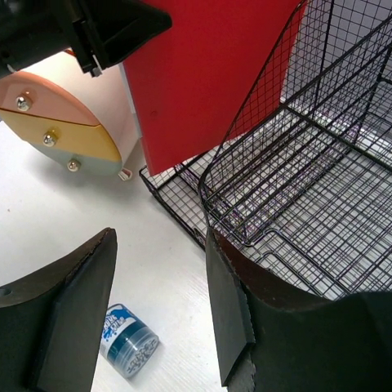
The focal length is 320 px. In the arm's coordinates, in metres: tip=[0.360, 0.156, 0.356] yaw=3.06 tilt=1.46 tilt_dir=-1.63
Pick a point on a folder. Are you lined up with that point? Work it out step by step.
Folder: pixel (214, 74)
Going straight down, the gripper lands at: (226, 346)
Error right in the picture ~ 0.030 m (measured parallel to the ground, though from here the point appears left of the landing spot)
Error up in the picture ~ 0.272 m
Picture right, in the arm's axes = (cos(yaw), sin(yaw)) = (cos(3.06), sin(3.06)) = (-0.997, 0.082)
Picture up, in the arm's axes = (-sin(yaw), cos(yaw)) = (-0.082, -0.997)
Move = error right * picture right + error up * picture up = 0.030 * (-0.997, 0.082) + 0.272 * (-0.082, -0.997) = (-0.052, -0.269) m
Target = tip + move = (0.360, 0.156) + (-0.052, -0.269) = (0.308, -0.113) m
Length of the move = sqrt((-0.052)**2 + (-0.269)**2) = 0.274 m
Lined up (within 0.02 m)? 0.274 >= 0.02, so no
